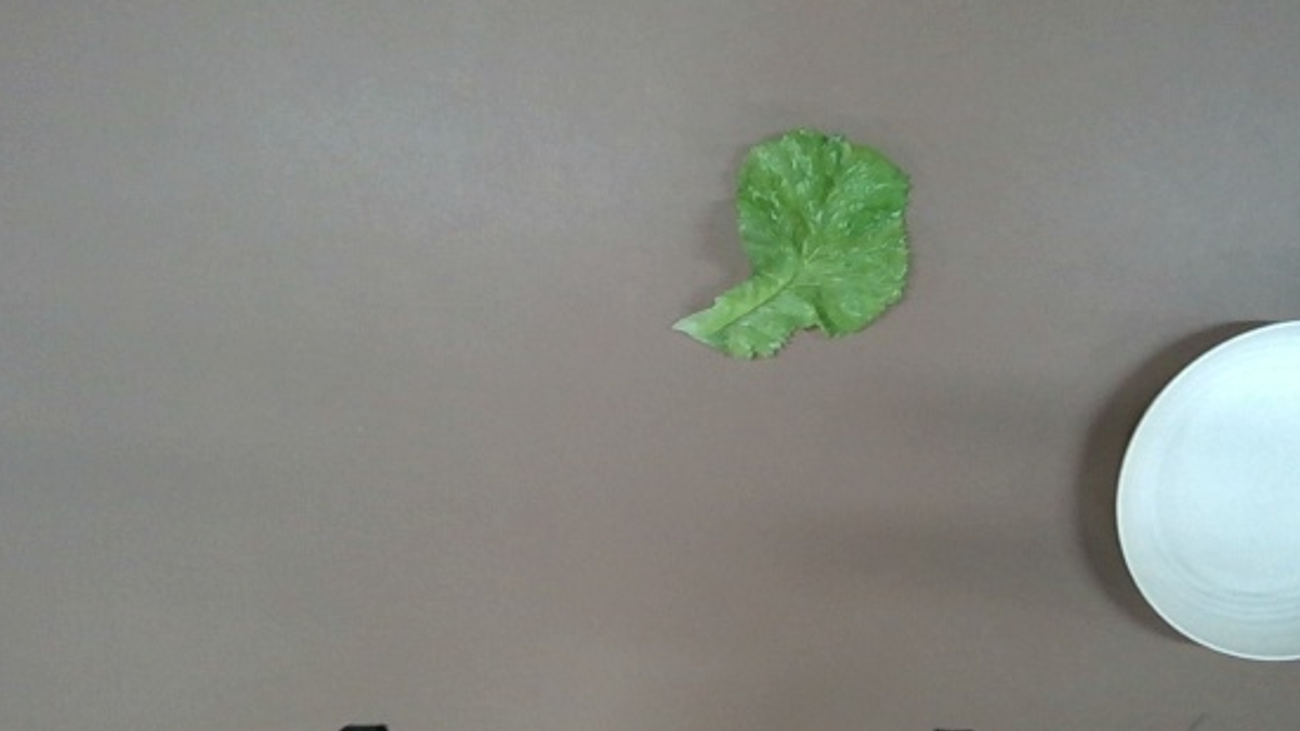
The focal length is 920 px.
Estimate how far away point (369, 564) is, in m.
0.639
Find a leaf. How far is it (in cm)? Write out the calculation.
Pixel: (822, 201)
Opposite edges: (769, 353), (858, 145)
Size in the image = sqrt((858 - 769)**2 + (353 - 145)**2) = 226 px
Physical size ~ 14.2 cm
Depth = focal length * physical size / size in the image = 920 * 14.2 / 226 = 57.8 cm
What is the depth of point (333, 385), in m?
0.616
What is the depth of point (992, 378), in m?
0.601
